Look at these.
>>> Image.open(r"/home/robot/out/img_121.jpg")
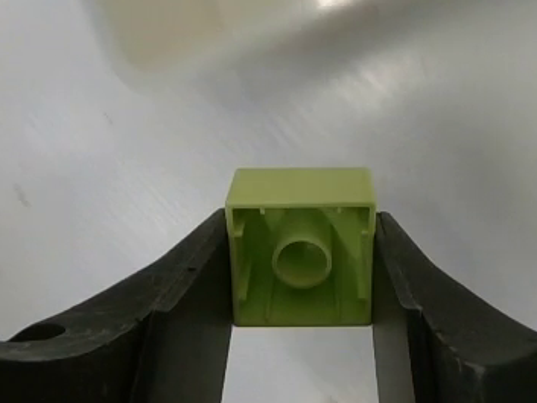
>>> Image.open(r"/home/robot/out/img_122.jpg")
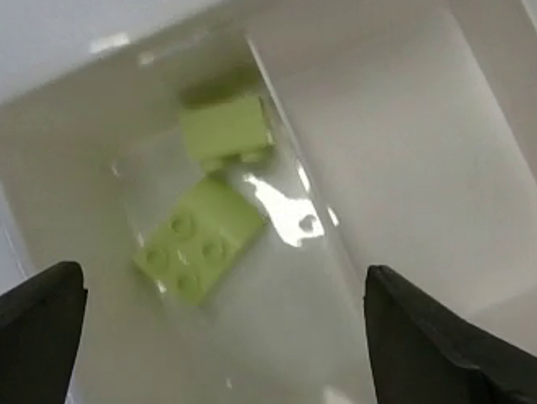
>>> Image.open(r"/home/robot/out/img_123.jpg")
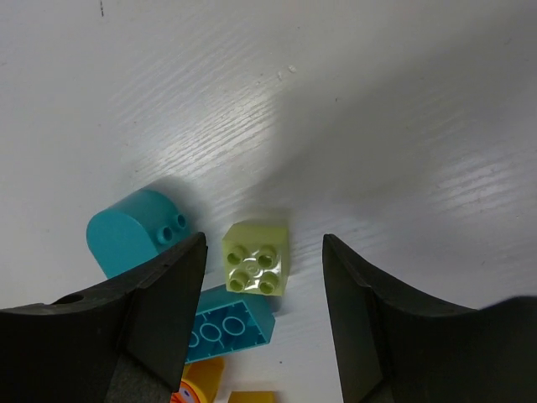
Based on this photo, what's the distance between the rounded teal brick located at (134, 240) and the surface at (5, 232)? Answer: 12.7 cm
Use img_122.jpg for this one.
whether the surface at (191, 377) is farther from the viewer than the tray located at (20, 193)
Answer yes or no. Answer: yes
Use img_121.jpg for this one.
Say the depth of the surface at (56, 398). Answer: 5.5 cm
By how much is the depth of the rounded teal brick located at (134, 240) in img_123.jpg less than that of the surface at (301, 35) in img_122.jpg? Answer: 7.2 cm
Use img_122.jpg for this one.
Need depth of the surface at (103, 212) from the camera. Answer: 25.4 cm
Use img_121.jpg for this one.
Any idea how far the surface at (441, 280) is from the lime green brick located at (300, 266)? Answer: 4.2 cm
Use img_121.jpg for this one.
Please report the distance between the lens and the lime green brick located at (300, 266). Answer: 13.4 cm
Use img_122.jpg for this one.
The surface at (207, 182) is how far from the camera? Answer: 25.5 cm
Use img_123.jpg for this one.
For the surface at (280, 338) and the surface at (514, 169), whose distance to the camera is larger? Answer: the surface at (280, 338)
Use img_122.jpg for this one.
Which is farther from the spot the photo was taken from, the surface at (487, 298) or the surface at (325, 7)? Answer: the surface at (487, 298)
